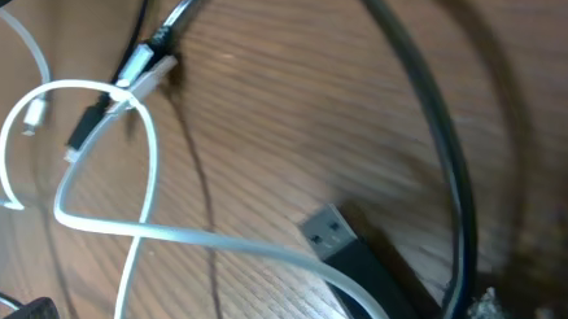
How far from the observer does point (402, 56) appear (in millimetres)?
110

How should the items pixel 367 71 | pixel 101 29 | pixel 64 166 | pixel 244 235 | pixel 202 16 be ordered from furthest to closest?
1. pixel 64 166
2. pixel 101 29
3. pixel 202 16
4. pixel 244 235
5. pixel 367 71

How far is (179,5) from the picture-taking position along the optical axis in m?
0.168

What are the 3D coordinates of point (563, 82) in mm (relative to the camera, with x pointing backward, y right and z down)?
(-89, 54, -15)

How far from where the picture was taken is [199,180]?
16.0 cm

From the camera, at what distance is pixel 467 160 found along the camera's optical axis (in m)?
0.099

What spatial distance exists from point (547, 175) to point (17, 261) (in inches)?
13.32

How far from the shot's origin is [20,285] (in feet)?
0.961

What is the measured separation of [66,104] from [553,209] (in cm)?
24.7

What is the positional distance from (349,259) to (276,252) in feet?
0.084

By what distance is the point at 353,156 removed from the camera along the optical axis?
117 millimetres

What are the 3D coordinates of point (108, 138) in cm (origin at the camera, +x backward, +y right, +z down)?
(-20.9, -9.0, -1.1)

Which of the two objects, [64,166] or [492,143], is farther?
[64,166]

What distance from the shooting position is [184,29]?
170 millimetres

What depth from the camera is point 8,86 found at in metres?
0.327

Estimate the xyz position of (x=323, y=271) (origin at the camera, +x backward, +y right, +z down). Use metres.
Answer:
(-0.111, 0.010, 0.030)

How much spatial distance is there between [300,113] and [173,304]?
0.096m

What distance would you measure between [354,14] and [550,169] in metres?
0.062

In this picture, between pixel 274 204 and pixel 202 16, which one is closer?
pixel 274 204

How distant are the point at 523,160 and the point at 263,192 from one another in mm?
73

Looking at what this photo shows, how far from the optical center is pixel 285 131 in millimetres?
133

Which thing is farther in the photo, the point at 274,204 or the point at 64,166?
the point at 64,166

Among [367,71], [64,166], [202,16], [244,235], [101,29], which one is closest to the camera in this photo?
[367,71]
